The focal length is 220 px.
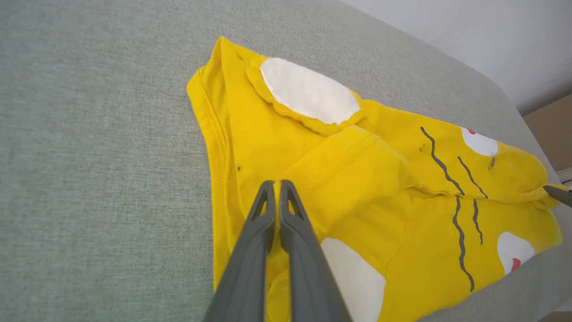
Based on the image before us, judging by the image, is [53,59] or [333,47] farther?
[333,47]

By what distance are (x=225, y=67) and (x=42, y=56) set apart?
0.340 feet

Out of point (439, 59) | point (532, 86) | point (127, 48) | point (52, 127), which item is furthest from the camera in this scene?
point (532, 86)

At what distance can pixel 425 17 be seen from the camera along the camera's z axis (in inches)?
20.61

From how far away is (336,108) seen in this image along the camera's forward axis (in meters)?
0.155

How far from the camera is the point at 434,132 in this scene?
0.213 m

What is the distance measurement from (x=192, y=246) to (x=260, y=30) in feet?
0.600

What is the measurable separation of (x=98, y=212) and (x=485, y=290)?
28.3 centimetres

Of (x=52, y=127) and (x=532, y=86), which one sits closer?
(x=52, y=127)

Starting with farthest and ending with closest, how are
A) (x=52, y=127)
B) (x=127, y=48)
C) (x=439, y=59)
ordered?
(x=439, y=59) > (x=127, y=48) > (x=52, y=127)

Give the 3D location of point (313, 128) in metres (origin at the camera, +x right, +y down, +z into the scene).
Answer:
(0.018, -0.017, 0.141)

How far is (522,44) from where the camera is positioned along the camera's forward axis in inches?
24.07

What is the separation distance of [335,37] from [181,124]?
7.77 inches

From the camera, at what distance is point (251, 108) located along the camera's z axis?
133 mm

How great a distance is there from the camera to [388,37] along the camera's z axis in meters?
0.312

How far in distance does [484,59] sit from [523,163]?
589 mm

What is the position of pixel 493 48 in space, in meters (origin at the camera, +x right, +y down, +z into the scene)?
(0.607, -0.310, 0.620)

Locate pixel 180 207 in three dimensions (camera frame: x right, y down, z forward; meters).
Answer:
(-0.055, 0.028, 0.116)

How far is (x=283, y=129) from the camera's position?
13.5 cm

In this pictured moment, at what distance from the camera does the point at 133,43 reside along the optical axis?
0.473ft

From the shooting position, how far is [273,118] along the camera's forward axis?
0.445ft

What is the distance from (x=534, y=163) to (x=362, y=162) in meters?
0.316

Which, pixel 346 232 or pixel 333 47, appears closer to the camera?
pixel 346 232
